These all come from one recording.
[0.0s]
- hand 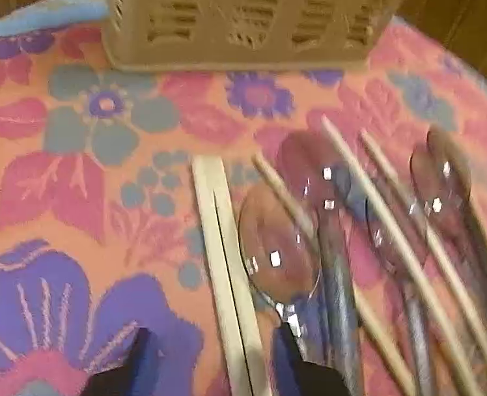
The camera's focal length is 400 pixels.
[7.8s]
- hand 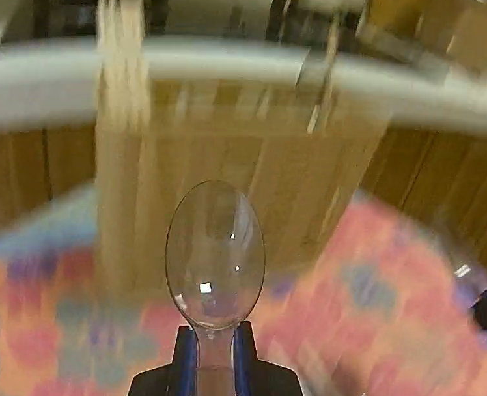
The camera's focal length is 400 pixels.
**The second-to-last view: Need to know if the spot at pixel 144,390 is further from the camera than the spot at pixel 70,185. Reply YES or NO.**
NO

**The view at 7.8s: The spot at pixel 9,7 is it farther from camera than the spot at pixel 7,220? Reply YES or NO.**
YES

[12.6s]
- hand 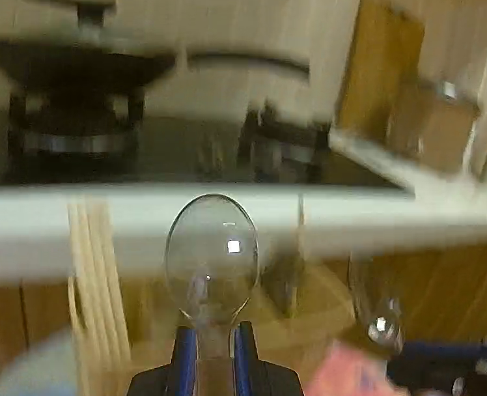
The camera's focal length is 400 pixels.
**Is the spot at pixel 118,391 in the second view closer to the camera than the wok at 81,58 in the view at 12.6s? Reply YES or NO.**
YES

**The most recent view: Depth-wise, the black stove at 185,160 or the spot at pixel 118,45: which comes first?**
spot at pixel 118,45

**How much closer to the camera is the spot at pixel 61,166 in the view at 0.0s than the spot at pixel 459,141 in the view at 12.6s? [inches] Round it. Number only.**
32

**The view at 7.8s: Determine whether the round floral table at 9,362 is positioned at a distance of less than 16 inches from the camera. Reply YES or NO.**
YES

